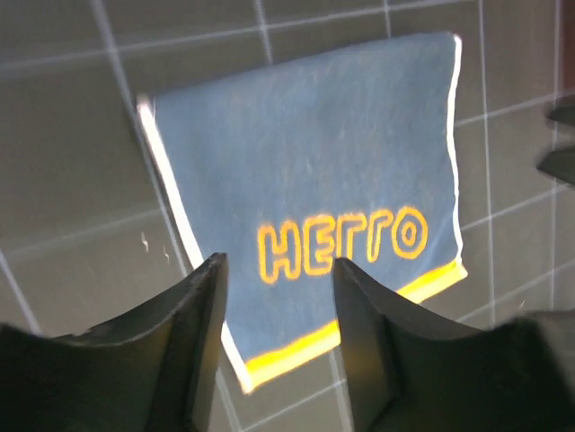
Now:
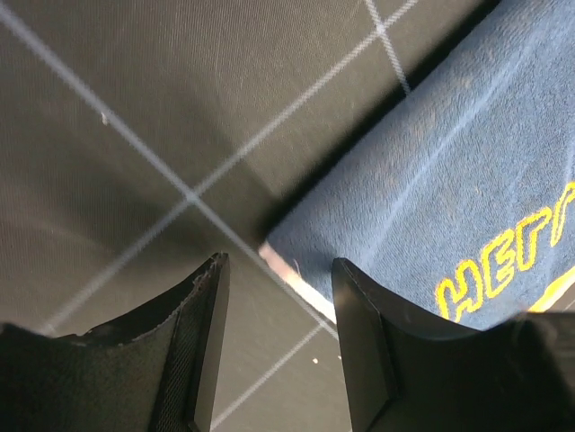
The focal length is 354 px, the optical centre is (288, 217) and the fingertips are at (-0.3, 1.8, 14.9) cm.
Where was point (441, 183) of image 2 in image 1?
[281, 141]
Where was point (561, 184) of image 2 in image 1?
[376, 201]
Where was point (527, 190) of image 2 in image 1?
[349, 191]
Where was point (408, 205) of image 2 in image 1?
[254, 141]
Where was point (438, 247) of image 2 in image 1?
[270, 193]
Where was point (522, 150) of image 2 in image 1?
[347, 155]
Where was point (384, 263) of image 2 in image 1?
[224, 177]
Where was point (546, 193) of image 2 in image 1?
[363, 203]
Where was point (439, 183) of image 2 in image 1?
[280, 140]
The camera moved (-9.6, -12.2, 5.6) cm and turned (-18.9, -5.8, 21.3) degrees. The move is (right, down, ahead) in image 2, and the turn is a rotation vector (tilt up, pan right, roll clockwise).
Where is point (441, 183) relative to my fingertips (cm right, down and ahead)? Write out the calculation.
Match in image 1: (281, 141)
Lens distortion: small
Corrected for the turn = (281, 141) rotated by (18.9, 5.8, -21.3) degrees = (263, 10)
Disparity in x = 263 - 441 = -178 px
Pixels from centre = 263 - 288 = -25 px
Depth = (focal length · move right - pixels from centre · move ahead) / disparity = (354 · (-9.6) - (-25) · 5.6) / (-178) = (-3398.4 - (-140)) / (-178) = -3258.4 / (-178) = 18.3 cm
Right of the camera = (x - centre x) · depth / focal length = (441 - 288) · 18.3 / 354 = 7.9 cm
Down from the camera = (y - centre y) · depth / focal length = (183 - 217) · 18.3 / 354 = -1.8 cm
Offset = (right, down, depth) - fingertips = (7.9, -1.8, 18.3) - (-0.3, 1.8, 14.9) = (8.2, -3.6, 3.4) cm
Between the fingers? no
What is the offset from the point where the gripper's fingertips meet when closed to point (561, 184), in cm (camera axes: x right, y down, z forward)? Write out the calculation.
Match in image 1: (376, 201)
Lens distortion: small
Corrected for the turn = (376, 201) rotated by (18.9, 5.8, -21.3) degrees = (388, 34)
Disparity in x = 388 - 561 = -173 px
Pixels from centre = 388 - 288 = 100 px
Depth = (focal length · move right - pixels from centre · move ahead) / disparity = (354 · (-9.6) - 100 · 5.6) / (-173) = (-3398.4 - 560) / (-173) = -3958.4 / (-173) = 22.9 cm
Right of the camera ≈ 18.0 cm
Down from the camera ≈ -2.2 cm
Offset = (right, down, depth) - fingertips = (18.0, -2.2, 22.9) - (-0.3, 1.8, 14.9) = (18.3, -4.0, 8.0) cm
Between the fingers? no
